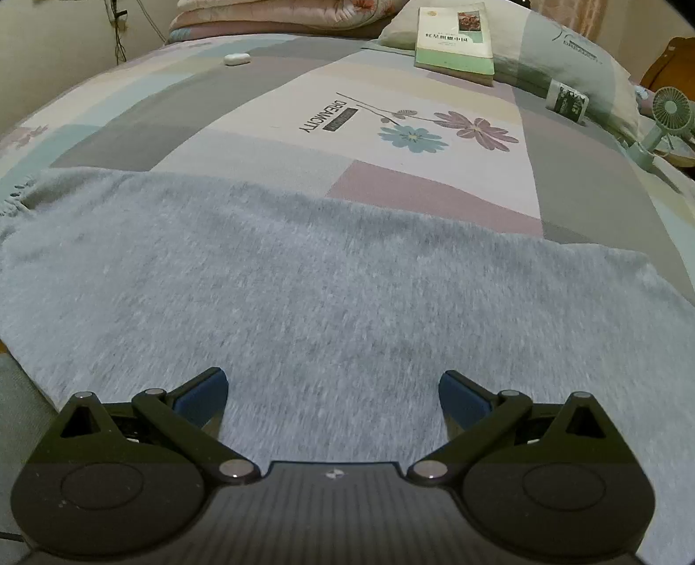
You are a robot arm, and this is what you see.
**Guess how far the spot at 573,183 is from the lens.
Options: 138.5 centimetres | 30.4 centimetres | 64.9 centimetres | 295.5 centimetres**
30.4 centimetres

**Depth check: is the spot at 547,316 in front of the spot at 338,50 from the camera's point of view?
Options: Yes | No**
Yes

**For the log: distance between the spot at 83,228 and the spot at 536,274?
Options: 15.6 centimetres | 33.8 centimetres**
33.8 centimetres

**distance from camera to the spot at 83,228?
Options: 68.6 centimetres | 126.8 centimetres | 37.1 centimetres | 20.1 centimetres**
20.1 centimetres

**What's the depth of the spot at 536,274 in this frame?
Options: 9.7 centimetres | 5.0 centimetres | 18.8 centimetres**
18.8 centimetres

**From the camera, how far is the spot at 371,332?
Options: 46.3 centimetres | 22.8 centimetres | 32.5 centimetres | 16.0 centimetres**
16.0 centimetres

